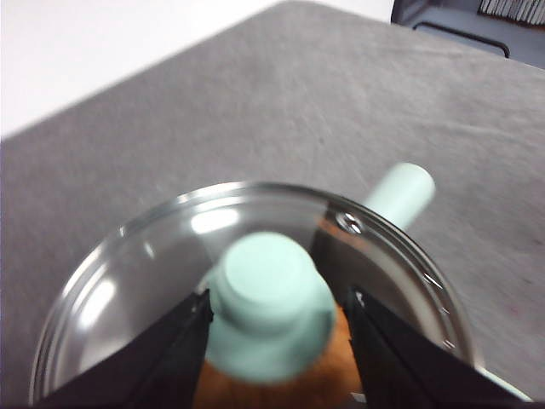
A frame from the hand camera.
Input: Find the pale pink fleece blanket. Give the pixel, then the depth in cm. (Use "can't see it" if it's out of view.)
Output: can't see it
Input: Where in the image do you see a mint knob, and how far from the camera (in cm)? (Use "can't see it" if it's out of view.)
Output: (271, 302), 10.9 cm
